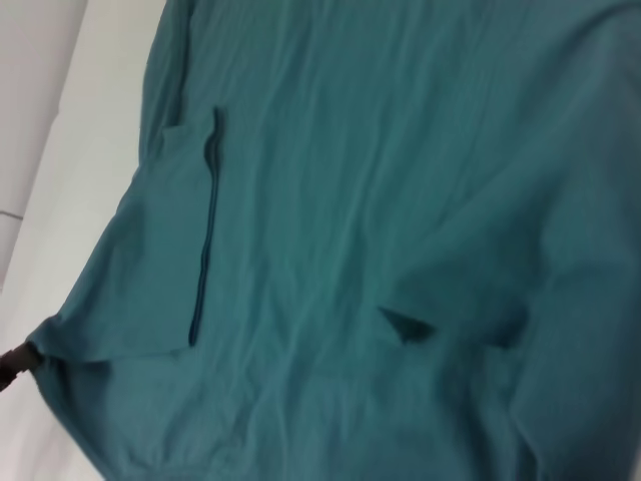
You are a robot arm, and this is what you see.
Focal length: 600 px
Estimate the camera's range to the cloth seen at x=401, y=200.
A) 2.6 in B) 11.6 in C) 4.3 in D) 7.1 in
B) 11.6 in
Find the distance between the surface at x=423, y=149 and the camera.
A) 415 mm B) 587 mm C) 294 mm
C) 294 mm
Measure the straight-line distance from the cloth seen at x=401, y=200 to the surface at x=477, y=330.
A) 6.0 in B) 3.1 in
B) 3.1 in
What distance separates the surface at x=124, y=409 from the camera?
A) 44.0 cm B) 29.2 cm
A) 44.0 cm
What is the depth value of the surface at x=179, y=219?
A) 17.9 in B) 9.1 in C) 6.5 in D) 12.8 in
A) 17.9 in
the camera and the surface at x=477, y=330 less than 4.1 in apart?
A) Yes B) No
B) No
